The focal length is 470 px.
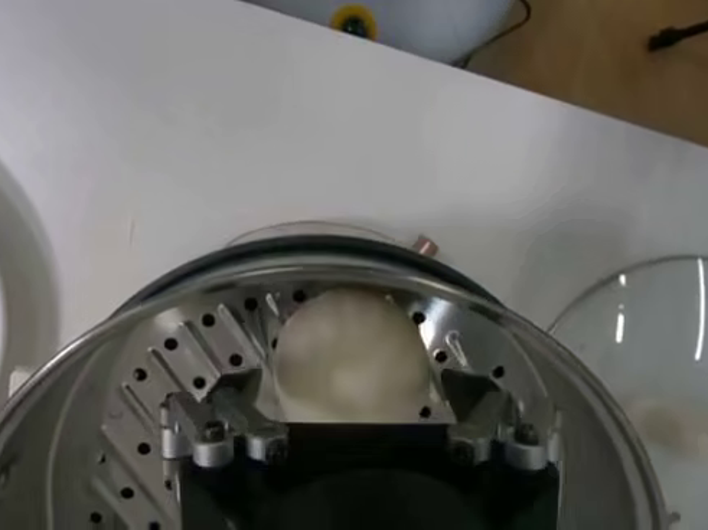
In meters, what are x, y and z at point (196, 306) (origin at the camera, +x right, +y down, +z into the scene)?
(-0.079, 0.020, 0.232)

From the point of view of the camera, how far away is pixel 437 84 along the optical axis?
0.374 m

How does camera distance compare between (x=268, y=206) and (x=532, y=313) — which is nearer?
(x=268, y=206)

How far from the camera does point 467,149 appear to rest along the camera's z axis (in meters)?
0.386

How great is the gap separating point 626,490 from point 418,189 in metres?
0.248

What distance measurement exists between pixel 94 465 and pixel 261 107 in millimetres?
265

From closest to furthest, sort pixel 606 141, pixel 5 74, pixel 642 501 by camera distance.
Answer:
pixel 642 501
pixel 5 74
pixel 606 141

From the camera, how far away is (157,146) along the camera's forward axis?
35.4 cm

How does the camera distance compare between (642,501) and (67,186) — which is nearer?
(642,501)

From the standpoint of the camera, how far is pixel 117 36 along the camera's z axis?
0.337m

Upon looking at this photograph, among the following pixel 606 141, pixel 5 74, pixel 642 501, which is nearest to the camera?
pixel 642 501

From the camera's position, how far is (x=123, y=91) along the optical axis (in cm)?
34.4

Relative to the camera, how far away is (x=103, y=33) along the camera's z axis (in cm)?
33.5

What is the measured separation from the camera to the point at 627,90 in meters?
1.181

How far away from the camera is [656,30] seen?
3.826ft

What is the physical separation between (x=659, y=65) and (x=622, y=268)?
1.042 m

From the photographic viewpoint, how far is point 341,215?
38.2cm

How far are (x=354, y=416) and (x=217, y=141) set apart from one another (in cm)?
24.0

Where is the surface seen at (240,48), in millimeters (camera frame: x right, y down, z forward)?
(-86, -163, 350)

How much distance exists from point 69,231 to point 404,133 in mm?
274

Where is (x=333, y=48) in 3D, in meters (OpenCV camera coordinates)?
(-0.016, -0.165, 0.359)

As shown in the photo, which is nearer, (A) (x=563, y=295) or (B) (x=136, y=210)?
(B) (x=136, y=210)

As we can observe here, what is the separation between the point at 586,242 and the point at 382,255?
0.968 feet
